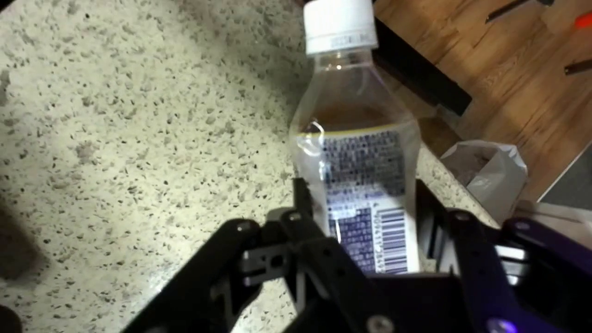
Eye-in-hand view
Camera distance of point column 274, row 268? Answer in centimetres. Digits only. 12.0
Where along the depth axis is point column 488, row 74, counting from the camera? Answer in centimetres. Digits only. 138.0
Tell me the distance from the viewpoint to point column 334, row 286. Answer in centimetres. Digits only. 8.3
